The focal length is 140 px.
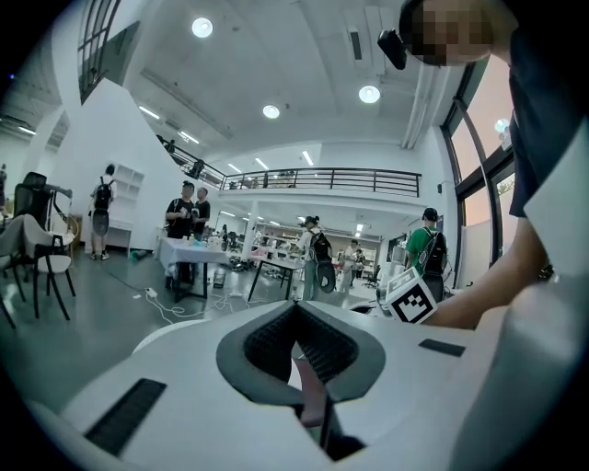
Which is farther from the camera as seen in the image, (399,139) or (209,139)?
(209,139)

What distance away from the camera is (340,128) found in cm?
495.9

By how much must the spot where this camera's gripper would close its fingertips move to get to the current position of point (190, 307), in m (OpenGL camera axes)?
(-1.464, -0.990, -1.423)

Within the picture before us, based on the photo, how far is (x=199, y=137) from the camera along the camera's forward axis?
6620 mm

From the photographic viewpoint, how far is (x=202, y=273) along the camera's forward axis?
2.879 meters

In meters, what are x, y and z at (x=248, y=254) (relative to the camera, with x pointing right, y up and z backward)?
(-1.935, -0.890, -5.560)

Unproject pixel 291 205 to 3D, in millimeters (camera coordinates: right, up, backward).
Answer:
(-148, 1119, -5633)

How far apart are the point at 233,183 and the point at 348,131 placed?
6.227 m

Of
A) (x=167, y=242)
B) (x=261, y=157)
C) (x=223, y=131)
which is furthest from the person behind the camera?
(x=261, y=157)

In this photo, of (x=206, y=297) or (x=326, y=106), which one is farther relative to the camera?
(x=326, y=106)

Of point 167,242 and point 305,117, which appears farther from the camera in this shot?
point 305,117

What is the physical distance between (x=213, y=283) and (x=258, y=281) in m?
1.343

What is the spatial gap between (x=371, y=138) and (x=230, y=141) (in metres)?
7.510

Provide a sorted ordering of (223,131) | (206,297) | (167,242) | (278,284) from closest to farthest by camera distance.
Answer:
1. (167,242)
2. (206,297)
3. (278,284)
4. (223,131)

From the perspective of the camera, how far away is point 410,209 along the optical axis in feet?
12.416

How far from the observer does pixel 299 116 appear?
5024 mm

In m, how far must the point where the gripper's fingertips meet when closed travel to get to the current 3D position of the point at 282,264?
2.207

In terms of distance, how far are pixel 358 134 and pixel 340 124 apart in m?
0.901

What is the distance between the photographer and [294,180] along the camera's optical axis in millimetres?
5579

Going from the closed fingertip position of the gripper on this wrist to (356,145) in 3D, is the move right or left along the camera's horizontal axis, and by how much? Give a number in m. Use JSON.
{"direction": "right", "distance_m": 2.540}

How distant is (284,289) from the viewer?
3510 mm

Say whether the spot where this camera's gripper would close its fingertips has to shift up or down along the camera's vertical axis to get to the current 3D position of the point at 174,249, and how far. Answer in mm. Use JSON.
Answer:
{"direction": "down", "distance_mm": 144}

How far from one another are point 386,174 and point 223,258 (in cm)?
560.6

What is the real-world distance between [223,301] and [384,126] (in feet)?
25.146

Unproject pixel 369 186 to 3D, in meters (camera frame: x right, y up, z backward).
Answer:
(2.589, 1.622, -4.383)

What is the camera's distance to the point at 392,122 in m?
4.104

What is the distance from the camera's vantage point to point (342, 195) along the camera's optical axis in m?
4.503
